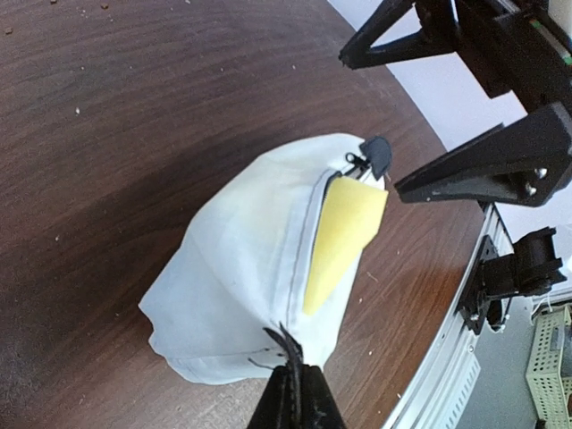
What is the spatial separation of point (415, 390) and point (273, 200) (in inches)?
11.58

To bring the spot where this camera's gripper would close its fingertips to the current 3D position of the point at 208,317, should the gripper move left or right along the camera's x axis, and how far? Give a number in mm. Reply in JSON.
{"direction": "left", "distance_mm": 40}

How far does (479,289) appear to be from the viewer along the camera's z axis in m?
0.405

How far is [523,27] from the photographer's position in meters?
0.081

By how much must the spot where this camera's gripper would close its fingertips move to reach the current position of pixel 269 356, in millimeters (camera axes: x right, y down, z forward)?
(-11, -1, 17)

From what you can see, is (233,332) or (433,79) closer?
(233,332)

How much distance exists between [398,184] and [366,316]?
20.0 cm

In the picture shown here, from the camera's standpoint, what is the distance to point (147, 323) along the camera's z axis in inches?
7.40

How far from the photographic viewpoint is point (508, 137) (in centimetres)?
8.6

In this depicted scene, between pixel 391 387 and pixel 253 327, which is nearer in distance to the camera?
pixel 253 327

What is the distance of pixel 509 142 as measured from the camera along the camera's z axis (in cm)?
8.6

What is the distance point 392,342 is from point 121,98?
36.2 centimetres

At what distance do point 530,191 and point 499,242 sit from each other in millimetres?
530

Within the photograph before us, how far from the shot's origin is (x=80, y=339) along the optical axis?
159 millimetres

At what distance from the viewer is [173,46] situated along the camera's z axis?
10.75 inches

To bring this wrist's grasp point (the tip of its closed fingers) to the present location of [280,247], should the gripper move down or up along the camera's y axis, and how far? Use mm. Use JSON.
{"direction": "up", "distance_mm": 43}

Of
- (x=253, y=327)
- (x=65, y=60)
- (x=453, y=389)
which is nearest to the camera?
(x=253, y=327)

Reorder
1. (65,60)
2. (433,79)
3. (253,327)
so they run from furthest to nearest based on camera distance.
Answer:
1. (433,79)
2. (65,60)
3. (253,327)

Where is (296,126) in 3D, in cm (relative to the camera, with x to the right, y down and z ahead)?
(0.3, -10.7, 32.2)

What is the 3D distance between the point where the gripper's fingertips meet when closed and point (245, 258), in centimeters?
5.1

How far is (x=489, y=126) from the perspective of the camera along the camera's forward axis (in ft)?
1.539

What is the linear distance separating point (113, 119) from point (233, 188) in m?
0.162

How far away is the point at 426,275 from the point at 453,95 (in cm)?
36.5

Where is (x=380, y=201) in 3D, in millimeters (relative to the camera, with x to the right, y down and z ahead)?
(51, -13, 173)

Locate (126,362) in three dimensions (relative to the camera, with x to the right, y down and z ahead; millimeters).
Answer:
(-115, 96, 171)

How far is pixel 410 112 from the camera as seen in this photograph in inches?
19.12

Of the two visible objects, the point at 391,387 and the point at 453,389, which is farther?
the point at 453,389
